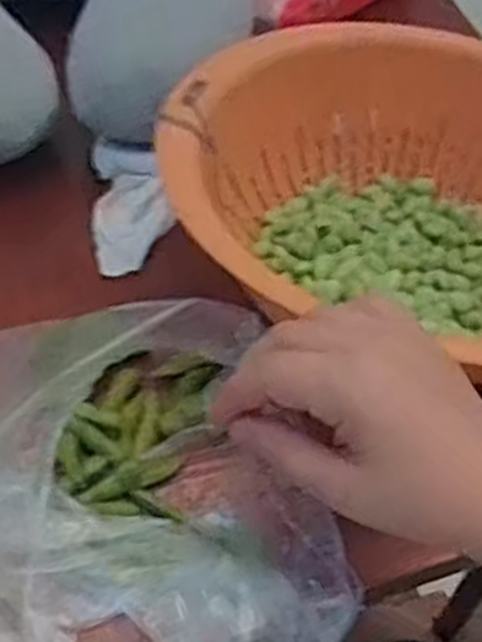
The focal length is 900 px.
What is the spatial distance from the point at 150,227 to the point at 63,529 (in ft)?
0.681

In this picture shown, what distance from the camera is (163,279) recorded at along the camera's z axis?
1.735 feet

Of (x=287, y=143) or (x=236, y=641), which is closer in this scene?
(x=236, y=641)

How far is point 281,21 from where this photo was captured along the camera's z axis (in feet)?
2.138

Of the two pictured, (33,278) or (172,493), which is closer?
(172,493)

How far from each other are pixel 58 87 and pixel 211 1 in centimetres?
11.1

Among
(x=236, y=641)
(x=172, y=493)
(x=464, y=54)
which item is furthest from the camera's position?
(x=464, y=54)

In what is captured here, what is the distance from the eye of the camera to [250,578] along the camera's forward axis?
40.2cm

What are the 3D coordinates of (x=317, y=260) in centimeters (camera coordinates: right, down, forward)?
(4.3, -3.3, 51.9)

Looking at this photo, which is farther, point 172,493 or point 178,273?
point 178,273

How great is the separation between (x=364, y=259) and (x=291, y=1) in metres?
0.223

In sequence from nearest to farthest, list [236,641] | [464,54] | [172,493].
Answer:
[236,641]
[172,493]
[464,54]

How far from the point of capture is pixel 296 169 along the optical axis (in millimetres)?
566

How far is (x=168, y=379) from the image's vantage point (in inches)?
19.16

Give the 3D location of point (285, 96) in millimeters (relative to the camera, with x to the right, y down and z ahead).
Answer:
(25, -125, 535)

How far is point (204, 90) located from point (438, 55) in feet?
0.444

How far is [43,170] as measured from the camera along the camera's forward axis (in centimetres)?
59.6

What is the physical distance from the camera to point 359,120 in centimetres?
56.3

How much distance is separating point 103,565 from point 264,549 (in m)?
0.077

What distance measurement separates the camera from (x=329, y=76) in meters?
0.541

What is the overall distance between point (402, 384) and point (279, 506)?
0.397 ft

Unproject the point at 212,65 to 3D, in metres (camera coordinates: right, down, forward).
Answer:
(-0.015, -0.138, 0.519)

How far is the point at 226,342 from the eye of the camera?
0.465 metres
